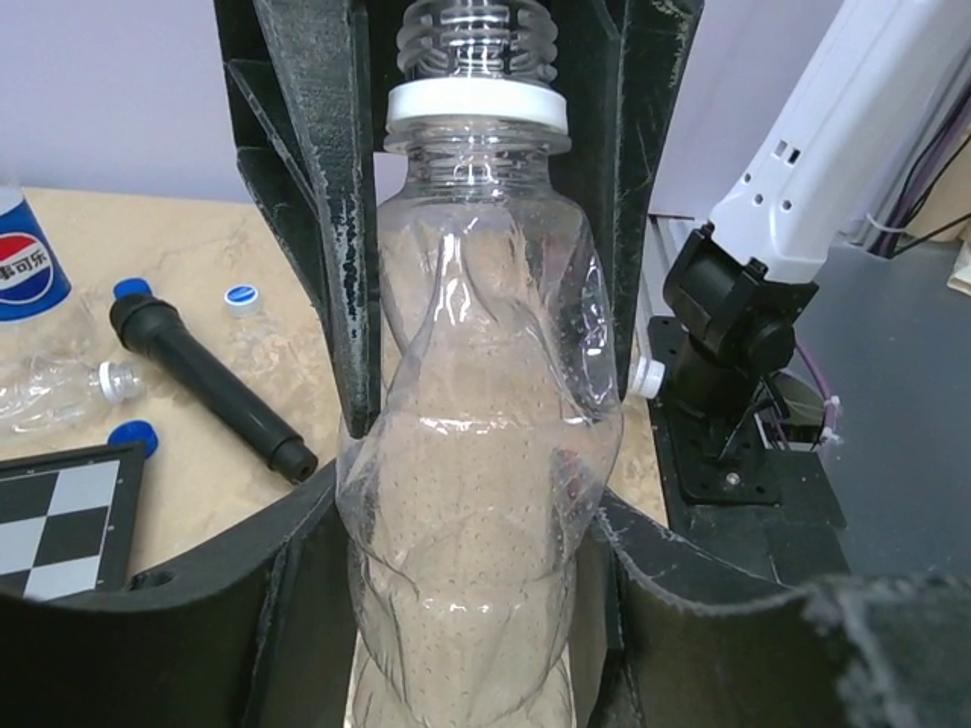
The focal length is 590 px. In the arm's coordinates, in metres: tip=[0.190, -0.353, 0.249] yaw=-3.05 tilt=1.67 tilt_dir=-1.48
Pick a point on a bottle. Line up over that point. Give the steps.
Bottle: at (471, 489)
Spot straight below the gripper: (462, 466)
Offset right in the image ~ 0.003 m
Offset up in the image ~ -0.040 m
Image right, in the arm's axes = (cos(yaw), sin(yaw)) = (cos(-3.05), sin(-3.05)) = (-0.996, -0.091)
Image up, in the arm's axes = (-sin(yaw), cos(yaw)) = (0.091, -0.996)
Move = offset right * image right + offset up * image up = 0.003 * (-0.996, -0.091) + (-0.040) * (0.091, -0.996) = (-0.007, 0.040) m
Goal = tip + move = (0.190, -0.353) + (-0.007, 0.040) = (0.183, -0.313) m
Distance to move = sqrt((-0.007)**2 + 0.040**2) = 0.041 m
Lined up already (within 0.02 m)? 0.041 >= 0.02, so no
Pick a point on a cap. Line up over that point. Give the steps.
Cap: at (137, 431)
Spot straight below the gripper: (462, 466)
Offset right in the image ~ -0.240 m
Offset up in the image ~ 0.189 m
Image right, in the arm's axes = (cos(yaw), sin(yaw)) = (cos(-3.05), sin(-3.05)) = (-0.996, -0.091)
Image up, in the arm's axes = (-sin(yaw), cos(yaw)) = (0.091, -0.996)
Move = offset right * image right + offset up * image up = -0.240 * (-0.996, -0.091) + 0.189 * (0.091, -0.996) = (0.256, -0.166) m
Goal = tip + move = (0.190, -0.353) + (0.256, -0.166) = (0.446, -0.519) m
Distance to move = sqrt(0.256**2 + (-0.166)**2) = 0.305 m
Lined up already (within 0.02 m)? 0.305 >= 0.02, so no
